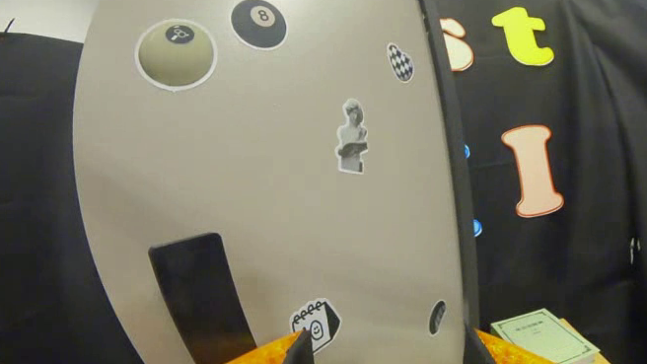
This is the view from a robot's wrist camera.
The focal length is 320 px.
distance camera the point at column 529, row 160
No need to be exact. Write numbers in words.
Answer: Seven hundred ninety-two millimetres.
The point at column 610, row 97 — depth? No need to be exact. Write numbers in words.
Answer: Six hundred sixty-three millimetres.
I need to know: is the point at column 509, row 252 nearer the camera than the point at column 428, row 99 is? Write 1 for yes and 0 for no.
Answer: 0
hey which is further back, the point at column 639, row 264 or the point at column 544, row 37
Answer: The point at column 544, row 37.
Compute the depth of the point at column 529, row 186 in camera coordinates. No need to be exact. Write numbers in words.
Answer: Seven hundred eighty-seven millimetres.
